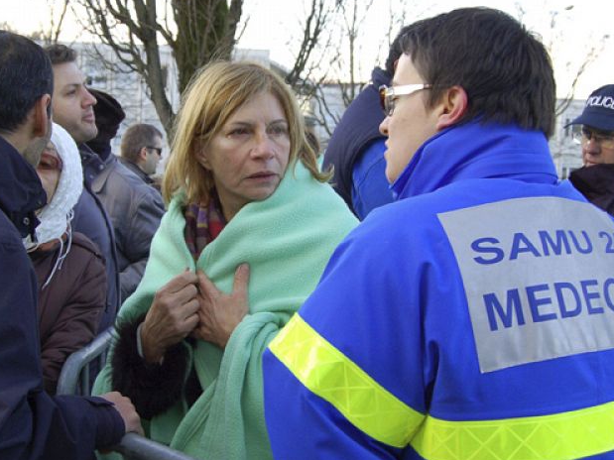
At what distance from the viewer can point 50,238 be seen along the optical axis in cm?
255

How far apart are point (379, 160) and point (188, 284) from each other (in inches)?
40.7

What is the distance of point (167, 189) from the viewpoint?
8.36 feet

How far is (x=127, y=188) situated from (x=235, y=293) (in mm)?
2184

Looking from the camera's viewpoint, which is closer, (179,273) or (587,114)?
(179,273)

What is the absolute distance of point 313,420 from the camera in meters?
1.30

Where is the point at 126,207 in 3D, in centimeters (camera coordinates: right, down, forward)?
(-100, -12, 418)

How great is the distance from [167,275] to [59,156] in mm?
819

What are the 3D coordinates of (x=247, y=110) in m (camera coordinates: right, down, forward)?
(-0.18, -0.37, 2.35)

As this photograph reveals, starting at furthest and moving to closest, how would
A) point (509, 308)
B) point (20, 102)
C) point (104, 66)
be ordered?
1. point (104, 66)
2. point (20, 102)
3. point (509, 308)

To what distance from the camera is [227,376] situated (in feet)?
6.78

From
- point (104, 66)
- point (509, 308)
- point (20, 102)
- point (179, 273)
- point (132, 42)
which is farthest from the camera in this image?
point (104, 66)

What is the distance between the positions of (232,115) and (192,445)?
990 millimetres

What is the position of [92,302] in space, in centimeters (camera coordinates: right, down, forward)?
(-74, 25, 261)

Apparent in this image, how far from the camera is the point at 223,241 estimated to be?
7.37 ft

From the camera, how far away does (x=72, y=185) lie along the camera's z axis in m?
2.80

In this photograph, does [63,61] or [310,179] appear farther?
[63,61]

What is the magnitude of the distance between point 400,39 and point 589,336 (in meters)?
0.79

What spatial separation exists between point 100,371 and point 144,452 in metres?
0.72

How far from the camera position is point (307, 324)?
134cm

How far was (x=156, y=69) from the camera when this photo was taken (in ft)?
30.4

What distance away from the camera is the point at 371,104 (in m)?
2.95

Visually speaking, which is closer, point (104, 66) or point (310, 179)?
point (310, 179)
